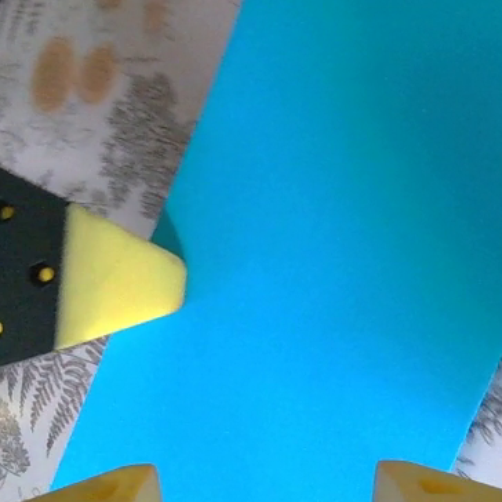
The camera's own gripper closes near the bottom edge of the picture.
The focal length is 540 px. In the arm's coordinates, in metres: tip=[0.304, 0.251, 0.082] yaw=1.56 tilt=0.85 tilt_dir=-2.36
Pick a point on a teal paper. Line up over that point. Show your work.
Teal paper: at (408, 105)
Spot straight below the gripper: (403, 443)
Gap right in the image ≈ 0.007 m
Gap up in the image ≈ 0.086 m
Image right, in the arm's axes = (cos(yaw), sin(yaw)) = (cos(1.56), sin(1.56)) = (0.011, 1.000)
Image up, in the arm's axes = (-sin(yaw), cos(yaw)) = (-1.000, 0.011)
Move = gap right · image right + gap up · image up = 0.007 · (0.011, 1.000) + 0.086 · (-1.000, 0.011) = (-0.086, 0.008) m
Target = tip + move = (0.304, 0.251) + (-0.086, 0.008) = (0.218, 0.259) m
Distance to move = √((-0.086)² + 0.008²) = 0.086 m
Lined up before moving (within 0.02 m)? 0.086 ≥ 0.02, so no
